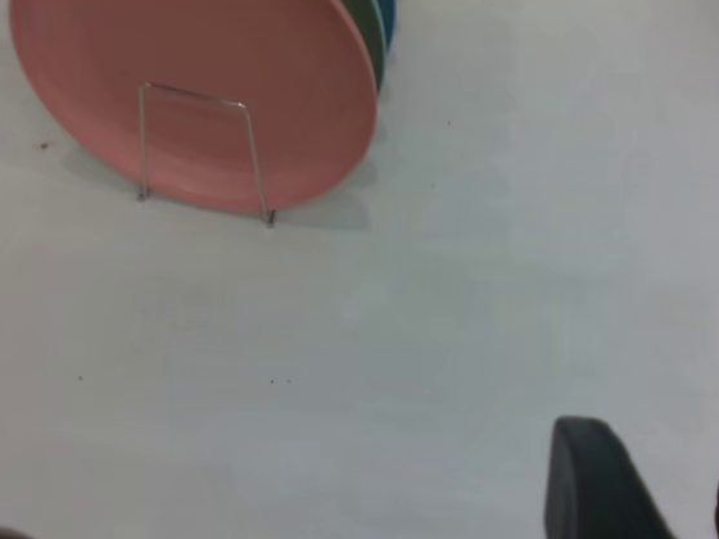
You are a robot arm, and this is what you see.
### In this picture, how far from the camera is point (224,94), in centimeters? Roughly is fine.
46 cm

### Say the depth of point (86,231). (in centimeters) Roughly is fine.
49 cm

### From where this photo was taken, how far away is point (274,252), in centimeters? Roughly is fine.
50 cm

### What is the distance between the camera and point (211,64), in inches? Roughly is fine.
17 in

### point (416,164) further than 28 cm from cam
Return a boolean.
true

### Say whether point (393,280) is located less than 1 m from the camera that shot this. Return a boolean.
true

